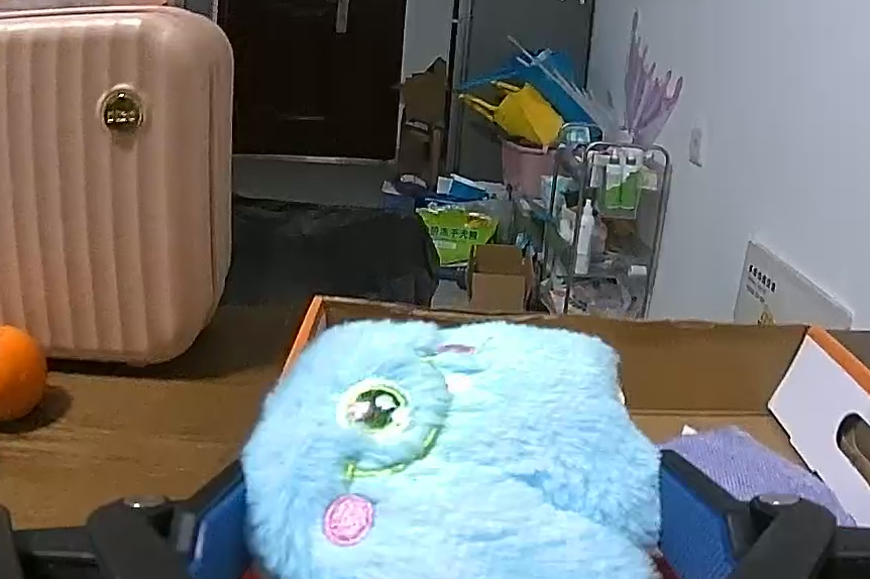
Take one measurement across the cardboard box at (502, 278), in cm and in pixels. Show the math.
True size ≈ 19.3 cm
Endpoints: (468, 278), (533, 278)
Size in the image = 533 - 468 = 65 px
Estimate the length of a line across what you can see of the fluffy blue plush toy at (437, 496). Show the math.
True size ≈ 7.2 cm
Endpoints: (247, 496), (657, 496)
Size in the image = 657 - 247 = 410 px
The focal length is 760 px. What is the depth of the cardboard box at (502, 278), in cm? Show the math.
Distance = focal length * true size / size in the image = 760 * 19.3 / 65 = 225.7 cm
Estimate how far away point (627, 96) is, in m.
2.46
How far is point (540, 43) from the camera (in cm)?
295.4
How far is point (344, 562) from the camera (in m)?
0.11
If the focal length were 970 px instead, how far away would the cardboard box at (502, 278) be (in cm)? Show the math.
Distance = focal length * true size / size in the image = 970 * 19.3 / 65 = 288.0 cm
